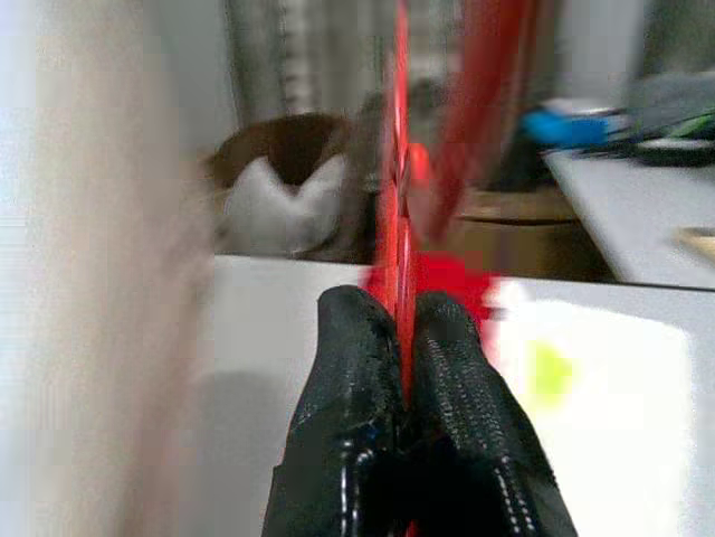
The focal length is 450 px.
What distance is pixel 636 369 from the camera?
37.7 centimetres

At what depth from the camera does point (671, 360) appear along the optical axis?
38.9cm

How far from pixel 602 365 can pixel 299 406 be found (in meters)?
0.383

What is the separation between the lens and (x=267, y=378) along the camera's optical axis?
403mm

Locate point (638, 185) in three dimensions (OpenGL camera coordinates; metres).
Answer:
(0.529, 0.152, -0.862)

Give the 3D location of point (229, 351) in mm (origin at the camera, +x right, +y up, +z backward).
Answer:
(-127, -84, -444)

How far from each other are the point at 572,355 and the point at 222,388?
30.1 cm

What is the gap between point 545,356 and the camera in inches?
15.17

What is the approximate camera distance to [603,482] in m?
0.279

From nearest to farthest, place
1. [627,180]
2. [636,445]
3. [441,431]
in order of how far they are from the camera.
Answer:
[441,431]
[636,445]
[627,180]

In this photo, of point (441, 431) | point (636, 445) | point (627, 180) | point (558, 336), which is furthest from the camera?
point (627, 180)

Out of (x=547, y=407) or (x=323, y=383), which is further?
(x=547, y=407)

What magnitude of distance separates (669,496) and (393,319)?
298 mm

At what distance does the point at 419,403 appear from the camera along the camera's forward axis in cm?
6.6

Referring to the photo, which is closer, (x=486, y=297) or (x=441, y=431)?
(x=441, y=431)

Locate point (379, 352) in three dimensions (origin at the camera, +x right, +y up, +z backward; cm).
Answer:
(0.3, -1.3, -6.8)

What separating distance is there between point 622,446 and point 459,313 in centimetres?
29.8

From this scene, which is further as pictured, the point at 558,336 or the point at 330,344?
the point at 558,336

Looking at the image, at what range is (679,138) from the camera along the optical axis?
3.303 ft

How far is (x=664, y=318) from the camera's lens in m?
0.451

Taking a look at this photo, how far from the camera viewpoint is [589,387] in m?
0.356

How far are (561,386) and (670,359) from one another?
0.378 ft
